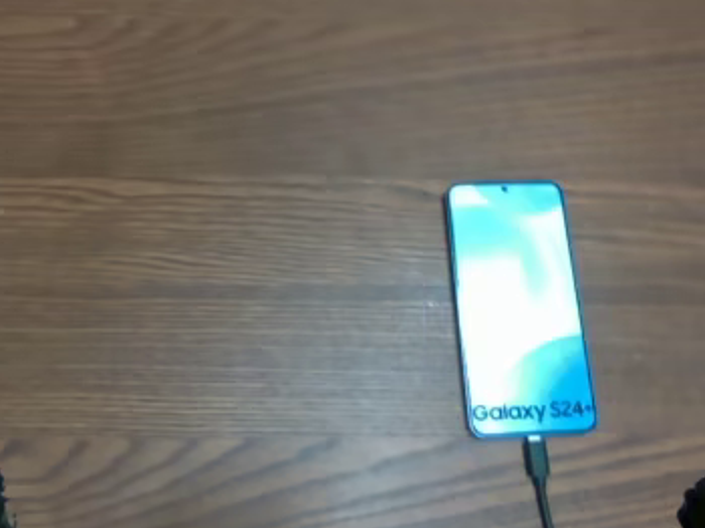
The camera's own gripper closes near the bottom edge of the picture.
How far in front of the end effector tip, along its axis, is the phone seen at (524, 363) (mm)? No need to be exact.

The phone lies ahead of the gripper tips, along the gripper axis, by 256 millimeters.

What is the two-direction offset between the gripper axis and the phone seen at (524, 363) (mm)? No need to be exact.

Aligning the claw with the phone seen at (524, 363) in the gripper's frame takes 116 millimeters to the right and 139 millimeters down.

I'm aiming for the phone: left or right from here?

The phone lies to the gripper's right.

